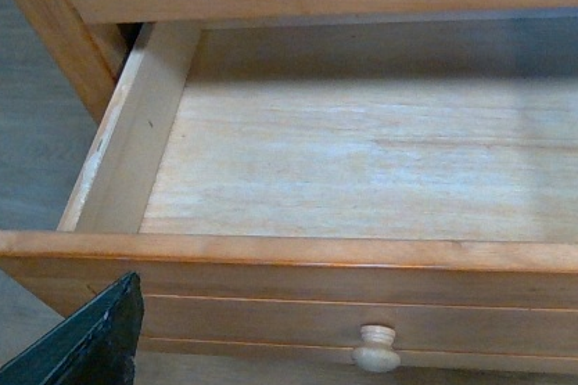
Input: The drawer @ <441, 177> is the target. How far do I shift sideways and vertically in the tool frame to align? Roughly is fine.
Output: right 79mm, down 129mm
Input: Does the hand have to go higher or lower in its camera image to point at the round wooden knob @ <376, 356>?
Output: down
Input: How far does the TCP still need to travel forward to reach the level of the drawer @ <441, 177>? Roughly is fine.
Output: approximately 248mm
